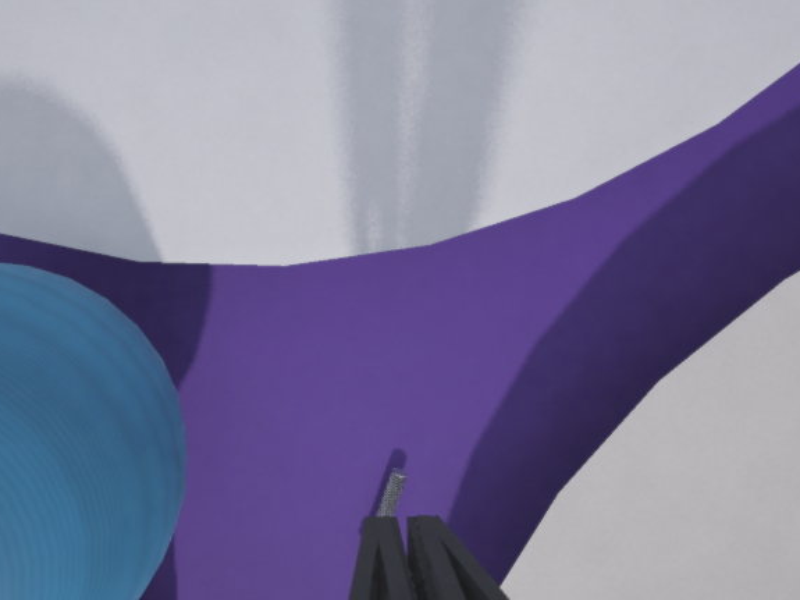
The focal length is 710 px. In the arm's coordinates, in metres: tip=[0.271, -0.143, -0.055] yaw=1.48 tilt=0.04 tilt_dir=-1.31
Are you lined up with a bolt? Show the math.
Bolt: at (391, 493)
Going straight down, the gripper lands at: (380, 417)
Error right in the picture ≈ 0.002 m
Error up in the picture ≈ -0.013 m
Picture right, in the arm's axes = (cos(yaw), sin(yaw)) = (cos(1.48), sin(1.48)) = (0.091, 0.996)
Picture up, in the arm's axes = (-sin(yaw), cos(yaw)) = (-0.996, 0.091)
Move = error right × picture right + error up × picture up = 0.002 × (0.091, 0.996) + (-0.013) × (-0.996, 0.091) = (0.013, 0.001) m
New position = tip + move = (0.271, -0.143) + (0.013, 0.001) = (0.284, -0.142) m
Distance to move = √(0.013² + 0.001²) = 0.013 m
Lined up (within 0.02 m)? 0.013 < 0.02, so yes
